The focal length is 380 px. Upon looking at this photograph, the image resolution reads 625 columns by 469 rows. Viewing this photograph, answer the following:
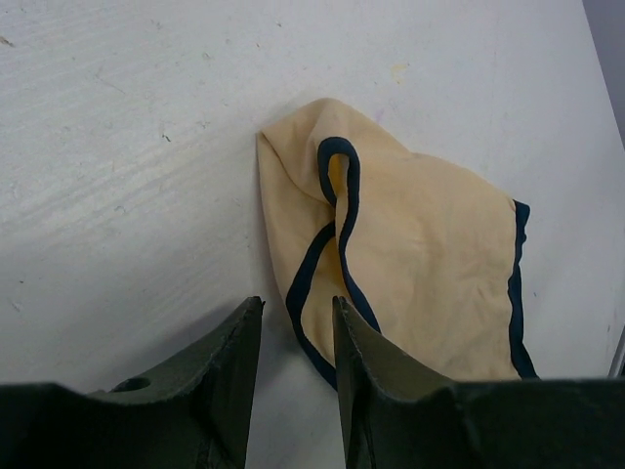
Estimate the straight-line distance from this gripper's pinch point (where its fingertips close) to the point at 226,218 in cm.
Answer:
4.5

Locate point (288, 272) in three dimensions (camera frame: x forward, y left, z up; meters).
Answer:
(0.167, 0.013, -0.015)

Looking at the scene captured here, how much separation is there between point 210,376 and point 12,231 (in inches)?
3.41

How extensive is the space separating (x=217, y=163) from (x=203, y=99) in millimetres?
27

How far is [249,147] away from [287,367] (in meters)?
0.10

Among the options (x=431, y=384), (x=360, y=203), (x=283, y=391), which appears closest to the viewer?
(x=431, y=384)

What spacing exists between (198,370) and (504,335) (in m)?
0.25

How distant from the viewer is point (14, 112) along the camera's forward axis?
0.12 metres

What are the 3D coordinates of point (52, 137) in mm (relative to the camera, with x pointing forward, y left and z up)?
(122, 86, 32)

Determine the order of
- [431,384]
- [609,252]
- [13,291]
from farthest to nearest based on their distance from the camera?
[609,252] > [13,291] > [431,384]

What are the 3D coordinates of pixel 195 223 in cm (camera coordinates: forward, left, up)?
(14.8, 4.8, 0.6)

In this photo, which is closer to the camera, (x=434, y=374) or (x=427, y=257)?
(x=434, y=374)

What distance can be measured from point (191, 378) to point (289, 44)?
16.1 cm

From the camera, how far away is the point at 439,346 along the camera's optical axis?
0.22m

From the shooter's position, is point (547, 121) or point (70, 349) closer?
point (70, 349)

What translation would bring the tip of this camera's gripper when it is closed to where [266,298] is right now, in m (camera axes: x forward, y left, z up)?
(0.016, 0.015, -0.002)

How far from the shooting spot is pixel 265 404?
0.525ft

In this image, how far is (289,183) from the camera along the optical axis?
172mm

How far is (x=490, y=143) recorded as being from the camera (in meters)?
0.28

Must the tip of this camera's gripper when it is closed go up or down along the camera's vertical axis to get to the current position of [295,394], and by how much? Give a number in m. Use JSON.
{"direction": "down", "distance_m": 0.045}

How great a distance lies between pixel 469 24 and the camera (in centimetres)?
27.9

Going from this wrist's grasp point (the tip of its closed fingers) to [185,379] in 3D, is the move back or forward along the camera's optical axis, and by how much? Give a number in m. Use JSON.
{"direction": "back", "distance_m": 0.075}

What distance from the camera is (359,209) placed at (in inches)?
7.55

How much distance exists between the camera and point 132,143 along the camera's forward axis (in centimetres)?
13.6

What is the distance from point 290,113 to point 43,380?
0.455 feet

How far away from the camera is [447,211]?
0.769 ft
